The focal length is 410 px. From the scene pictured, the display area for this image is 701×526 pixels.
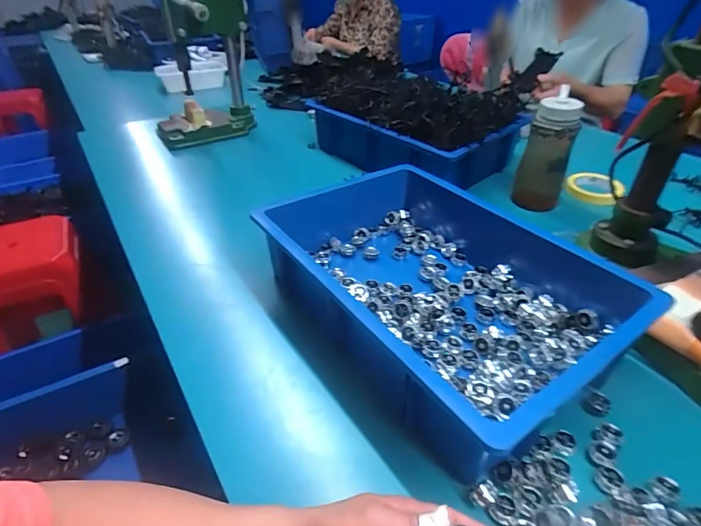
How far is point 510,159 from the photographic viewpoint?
1006mm

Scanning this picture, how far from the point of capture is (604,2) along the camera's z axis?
1.544 m

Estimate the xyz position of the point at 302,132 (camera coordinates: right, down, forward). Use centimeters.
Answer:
(-15.4, -42.0, 131.4)

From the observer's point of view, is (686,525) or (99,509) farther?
(686,525)

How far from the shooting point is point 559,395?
346mm

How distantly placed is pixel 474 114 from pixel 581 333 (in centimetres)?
53.2

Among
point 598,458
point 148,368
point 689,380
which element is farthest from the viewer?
point 148,368

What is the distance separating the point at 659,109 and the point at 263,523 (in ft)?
2.147

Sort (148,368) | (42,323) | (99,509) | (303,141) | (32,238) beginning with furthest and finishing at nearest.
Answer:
(42,323) > (32,238) > (303,141) > (148,368) > (99,509)

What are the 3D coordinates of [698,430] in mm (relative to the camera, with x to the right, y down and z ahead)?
(388, 186, 455)

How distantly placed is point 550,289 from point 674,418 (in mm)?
206

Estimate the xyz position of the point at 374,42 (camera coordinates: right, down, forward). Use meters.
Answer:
(0.144, -1.347, 2.499)

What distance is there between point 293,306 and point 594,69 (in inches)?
60.19

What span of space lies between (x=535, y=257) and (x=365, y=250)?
0.862 feet

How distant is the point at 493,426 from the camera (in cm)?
32.6

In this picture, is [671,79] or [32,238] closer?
[671,79]

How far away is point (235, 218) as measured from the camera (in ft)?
4.138

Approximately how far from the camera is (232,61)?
55.22 inches

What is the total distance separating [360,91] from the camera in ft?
3.420

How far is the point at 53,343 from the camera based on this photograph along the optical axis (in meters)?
1.242

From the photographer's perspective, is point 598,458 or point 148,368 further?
point 148,368

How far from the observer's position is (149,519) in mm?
305

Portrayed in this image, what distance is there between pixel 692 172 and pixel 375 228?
2.595 feet
